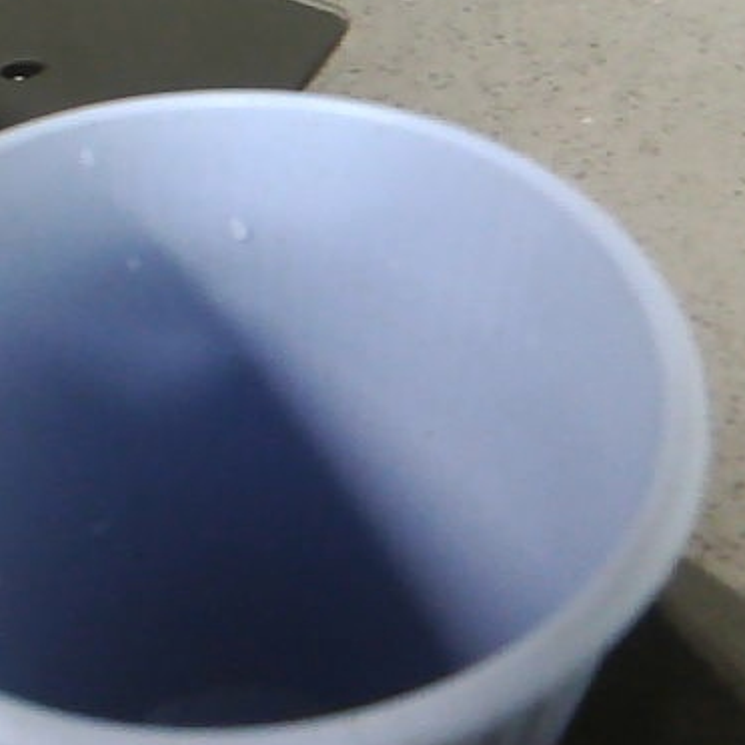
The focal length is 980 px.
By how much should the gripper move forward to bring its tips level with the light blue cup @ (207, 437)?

2.0cm

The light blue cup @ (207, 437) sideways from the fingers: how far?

left 0.4cm

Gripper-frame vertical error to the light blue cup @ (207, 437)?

up 0.4cm

